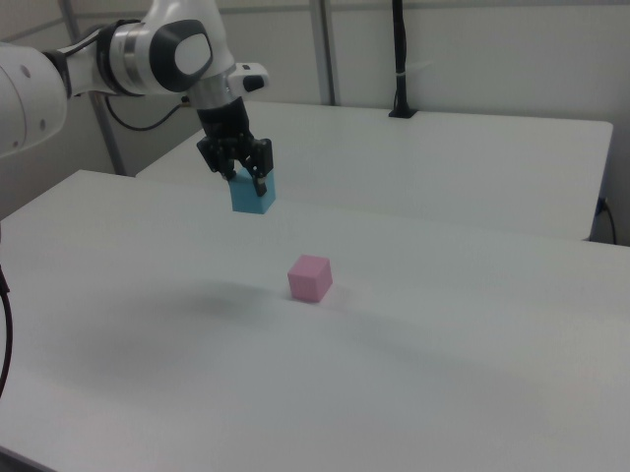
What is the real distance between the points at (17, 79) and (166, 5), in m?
0.28
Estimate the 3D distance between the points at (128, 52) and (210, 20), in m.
0.13
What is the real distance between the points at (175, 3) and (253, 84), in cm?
16.5
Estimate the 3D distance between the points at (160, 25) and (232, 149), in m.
0.24
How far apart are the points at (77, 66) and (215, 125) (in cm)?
21.7
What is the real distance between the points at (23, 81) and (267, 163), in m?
0.45
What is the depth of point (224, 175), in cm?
103.1
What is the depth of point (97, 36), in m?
0.83
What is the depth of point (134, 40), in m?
0.79
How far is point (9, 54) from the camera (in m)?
0.61
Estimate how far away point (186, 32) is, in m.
0.80
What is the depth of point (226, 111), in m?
0.92
